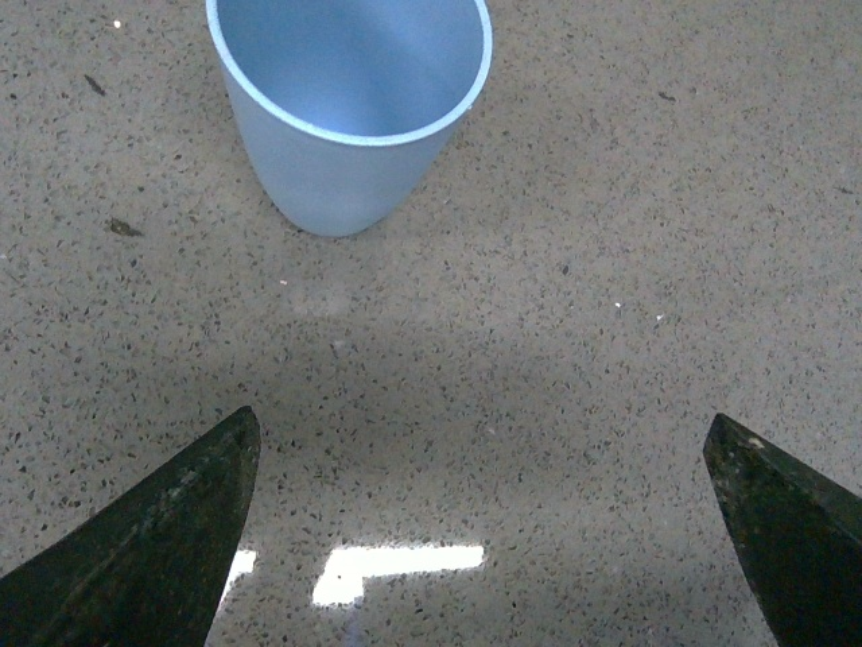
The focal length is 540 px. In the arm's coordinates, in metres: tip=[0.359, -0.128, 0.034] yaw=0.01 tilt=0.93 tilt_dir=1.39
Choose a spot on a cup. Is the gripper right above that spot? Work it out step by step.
Cup: pixel (352, 113)
Going straight down, the gripper lands at: (371, 490)
Gap right in the image ≈ -0.023 m
Gap up in the image ≈ 0.154 m
Image right, in the arm's axes = (cos(yaw), sin(yaw)) = (cos(0.01), sin(0.01)) = (1.000, 0.010)
Image up, in the arm's axes = (-sin(yaw), cos(yaw)) = (-0.010, 1.000)
Move = gap right * image right + gap up * image up = -0.023 * (1.000, 0.010) + 0.154 * (-0.010, 1.000) = (-0.025, 0.154) m
Goal = tip + move = (0.359, -0.128) + (-0.025, 0.154) = (0.334, 0.026) m
Distance to move = sqrt((-0.025)^2 + 0.154^2) = 0.156 m
Lined up (within 0.02 m)? 0.156 >= 0.02, so no
